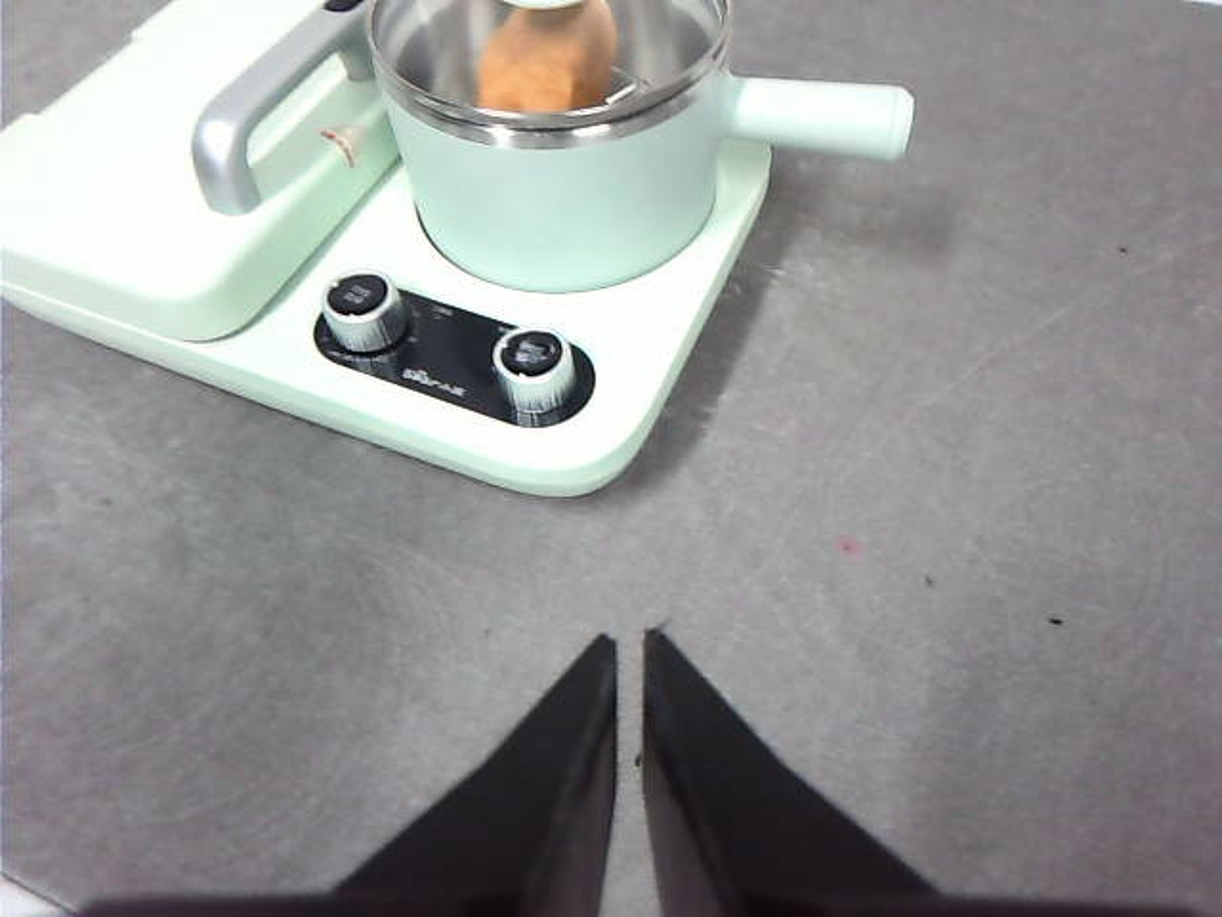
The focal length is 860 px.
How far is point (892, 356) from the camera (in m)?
0.451
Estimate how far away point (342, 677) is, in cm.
36.0
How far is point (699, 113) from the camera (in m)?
0.361
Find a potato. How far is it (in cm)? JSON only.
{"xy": [545, 54], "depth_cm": 37.3}
